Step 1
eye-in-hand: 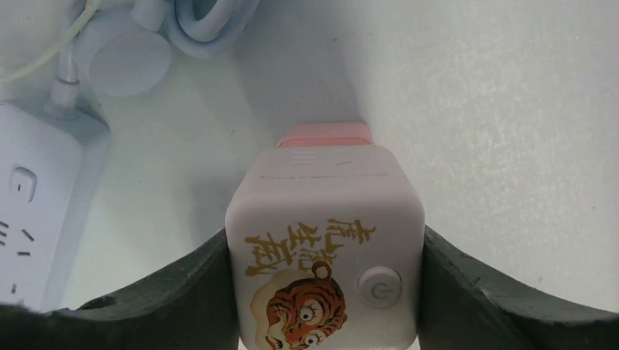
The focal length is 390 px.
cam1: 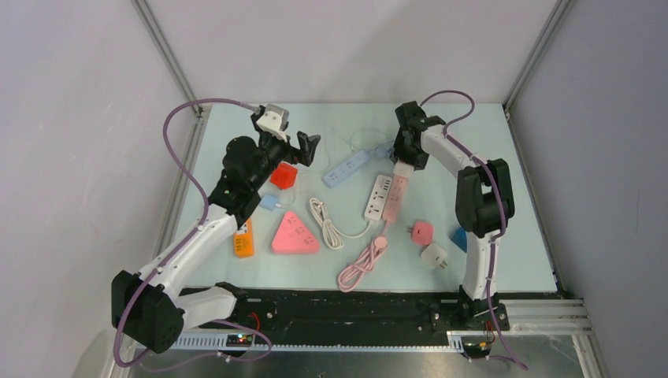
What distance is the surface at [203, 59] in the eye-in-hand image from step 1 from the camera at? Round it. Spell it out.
Nineteen centimetres.

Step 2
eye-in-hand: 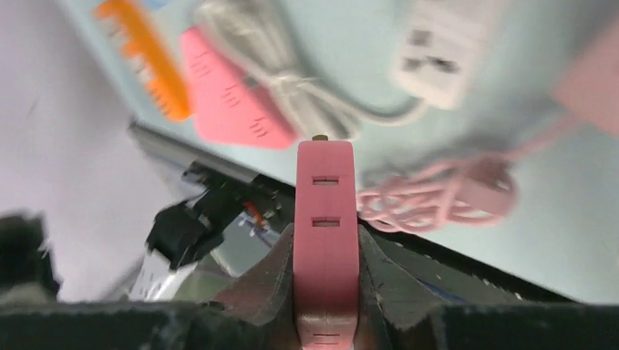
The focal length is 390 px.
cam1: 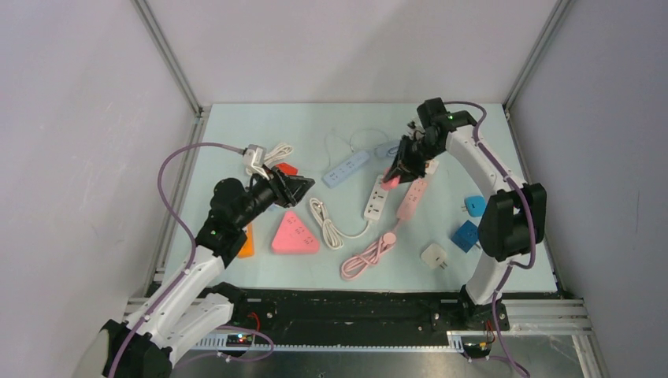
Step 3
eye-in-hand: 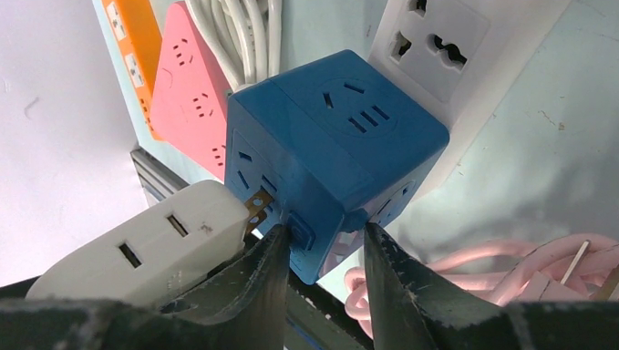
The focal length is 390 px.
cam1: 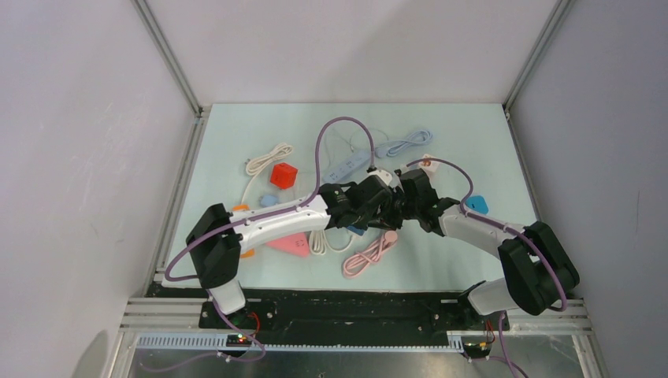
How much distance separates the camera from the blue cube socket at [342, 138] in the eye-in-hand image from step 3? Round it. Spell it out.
Thirteen centimetres.

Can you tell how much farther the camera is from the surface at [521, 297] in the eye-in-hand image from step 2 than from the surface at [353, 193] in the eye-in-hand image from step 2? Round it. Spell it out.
Twenty-seven centimetres.

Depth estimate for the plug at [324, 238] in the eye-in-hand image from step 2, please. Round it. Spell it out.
Ten centimetres.

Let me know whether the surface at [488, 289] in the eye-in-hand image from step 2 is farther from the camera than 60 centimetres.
No.

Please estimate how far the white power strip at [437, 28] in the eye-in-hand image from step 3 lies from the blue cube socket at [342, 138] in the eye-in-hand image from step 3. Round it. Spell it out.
Five centimetres.

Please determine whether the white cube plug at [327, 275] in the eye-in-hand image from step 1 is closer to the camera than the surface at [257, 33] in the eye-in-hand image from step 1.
Yes.

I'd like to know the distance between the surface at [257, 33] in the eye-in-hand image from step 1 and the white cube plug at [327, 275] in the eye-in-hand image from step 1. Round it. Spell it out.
Twelve centimetres.

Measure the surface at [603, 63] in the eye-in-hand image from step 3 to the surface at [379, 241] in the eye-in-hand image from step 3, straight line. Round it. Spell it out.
Ten centimetres.

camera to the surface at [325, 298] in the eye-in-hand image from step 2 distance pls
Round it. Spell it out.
Ten centimetres.

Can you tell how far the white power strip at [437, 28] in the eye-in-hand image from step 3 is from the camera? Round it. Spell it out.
Thirteen centimetres.

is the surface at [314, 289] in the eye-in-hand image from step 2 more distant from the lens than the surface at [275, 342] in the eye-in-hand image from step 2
Yes.

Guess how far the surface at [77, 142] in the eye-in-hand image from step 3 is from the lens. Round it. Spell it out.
Sixty-eight centimetres.

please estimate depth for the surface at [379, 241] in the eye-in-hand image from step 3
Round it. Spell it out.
Twelve centimetres.

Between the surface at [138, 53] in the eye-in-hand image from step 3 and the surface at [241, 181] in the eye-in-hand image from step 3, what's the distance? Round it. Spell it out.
Thirty-one centimetres.

